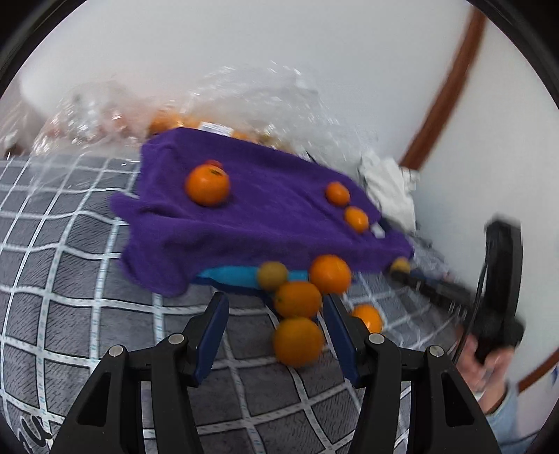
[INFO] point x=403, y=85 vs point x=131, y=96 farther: Point x=403, y=85.
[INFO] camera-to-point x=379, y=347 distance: 6.8 centimeters.
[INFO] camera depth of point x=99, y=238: 12.6 centimeters.
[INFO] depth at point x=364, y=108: 46.5 centimeters.
